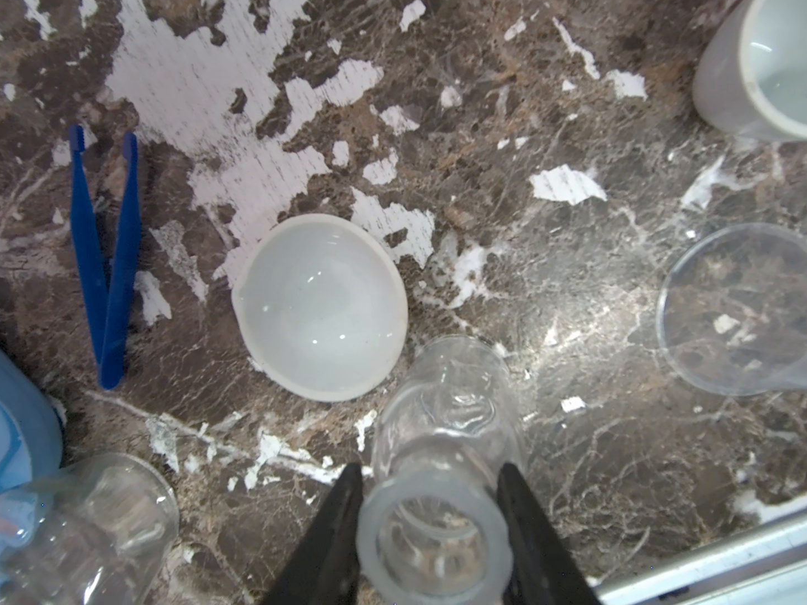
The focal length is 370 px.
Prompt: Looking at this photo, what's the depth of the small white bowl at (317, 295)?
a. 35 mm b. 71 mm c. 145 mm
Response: c

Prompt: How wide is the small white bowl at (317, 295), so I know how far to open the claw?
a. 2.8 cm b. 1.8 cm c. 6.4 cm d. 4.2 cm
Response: c

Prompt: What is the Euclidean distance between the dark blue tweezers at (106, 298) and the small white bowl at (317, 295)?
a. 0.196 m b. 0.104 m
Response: b

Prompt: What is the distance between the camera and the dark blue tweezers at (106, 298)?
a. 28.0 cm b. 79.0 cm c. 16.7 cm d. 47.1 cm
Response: c

